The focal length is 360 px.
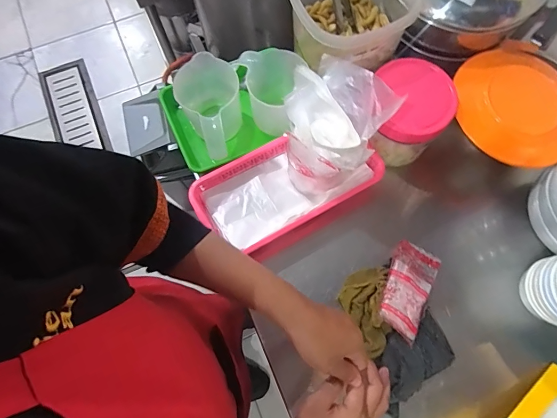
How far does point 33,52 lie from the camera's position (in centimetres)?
162.9

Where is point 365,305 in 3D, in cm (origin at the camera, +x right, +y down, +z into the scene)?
(12.3, 13.5, 50.5)

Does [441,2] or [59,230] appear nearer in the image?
[59,230]

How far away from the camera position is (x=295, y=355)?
92.8cm

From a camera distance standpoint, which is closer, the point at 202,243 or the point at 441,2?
the point at 202,243

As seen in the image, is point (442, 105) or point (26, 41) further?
point (26, 41)

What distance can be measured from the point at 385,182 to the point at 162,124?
666mm

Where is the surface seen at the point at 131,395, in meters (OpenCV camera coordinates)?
(-0.080, 0.102, 0.202)

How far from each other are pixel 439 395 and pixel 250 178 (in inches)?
16.33

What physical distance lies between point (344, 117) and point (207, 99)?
11.85 inches

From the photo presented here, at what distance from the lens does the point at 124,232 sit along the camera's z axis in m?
0.321

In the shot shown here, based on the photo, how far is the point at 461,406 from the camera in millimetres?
498

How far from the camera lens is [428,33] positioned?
22.28 inches

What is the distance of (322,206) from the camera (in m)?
0.537

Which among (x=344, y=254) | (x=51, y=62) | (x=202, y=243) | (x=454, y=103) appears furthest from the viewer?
(x=51, y=62)

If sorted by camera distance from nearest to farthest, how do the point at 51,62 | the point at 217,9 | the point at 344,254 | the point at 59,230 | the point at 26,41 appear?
the point at 59,230 < the point at 344,254 < the point at 217,9 < the point at 51,62 < the point at 26,41

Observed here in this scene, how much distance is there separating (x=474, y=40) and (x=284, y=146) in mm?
324

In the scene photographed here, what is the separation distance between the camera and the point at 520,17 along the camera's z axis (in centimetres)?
50.2

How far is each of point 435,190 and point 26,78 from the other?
180.3 cm

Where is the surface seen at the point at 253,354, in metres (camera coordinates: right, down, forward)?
(-0.081, 0.494, 1.243)

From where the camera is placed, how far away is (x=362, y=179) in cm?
55.6

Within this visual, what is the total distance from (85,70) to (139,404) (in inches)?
69.81

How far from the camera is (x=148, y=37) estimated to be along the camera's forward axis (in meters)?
1.666
